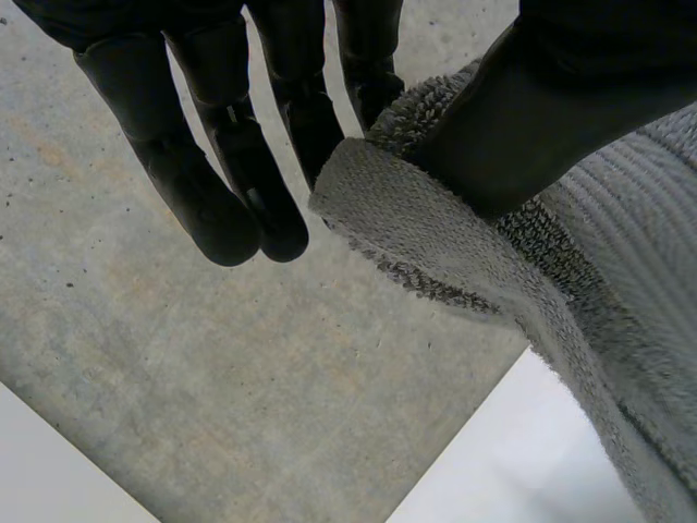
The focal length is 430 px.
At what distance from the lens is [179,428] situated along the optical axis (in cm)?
49.5

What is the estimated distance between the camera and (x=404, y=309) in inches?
21.17

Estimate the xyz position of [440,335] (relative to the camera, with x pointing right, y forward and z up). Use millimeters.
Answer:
(115, 542, -89)

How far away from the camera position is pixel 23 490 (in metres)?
0.392

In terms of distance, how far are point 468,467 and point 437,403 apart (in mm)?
90

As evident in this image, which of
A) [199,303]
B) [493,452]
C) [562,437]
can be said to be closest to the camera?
[562,437]

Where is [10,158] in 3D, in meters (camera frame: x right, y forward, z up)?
(-0.391, 0.488, 0.123)

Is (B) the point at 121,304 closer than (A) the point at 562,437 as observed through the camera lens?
No

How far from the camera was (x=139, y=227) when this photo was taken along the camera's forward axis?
0.503 meters

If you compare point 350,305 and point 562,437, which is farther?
point 350,305

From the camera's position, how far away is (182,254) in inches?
19.96

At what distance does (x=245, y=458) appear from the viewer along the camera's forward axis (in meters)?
0.502

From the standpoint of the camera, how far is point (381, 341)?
53.2cm

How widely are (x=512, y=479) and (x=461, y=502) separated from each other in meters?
0.065

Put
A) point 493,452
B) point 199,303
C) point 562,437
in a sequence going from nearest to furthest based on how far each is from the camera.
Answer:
point 562,437
point 493,452
point 199,303

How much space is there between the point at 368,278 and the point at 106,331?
1.030ft

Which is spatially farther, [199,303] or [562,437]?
[199,303]

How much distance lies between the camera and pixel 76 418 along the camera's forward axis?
18.94 inches

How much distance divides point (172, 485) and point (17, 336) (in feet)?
0.800

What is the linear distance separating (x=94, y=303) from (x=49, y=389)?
107mm

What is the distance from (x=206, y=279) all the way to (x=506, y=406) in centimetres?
38.1

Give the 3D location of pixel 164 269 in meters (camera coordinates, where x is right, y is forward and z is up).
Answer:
(-0.218, 0.503, -0.005)

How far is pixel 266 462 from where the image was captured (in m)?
0.505
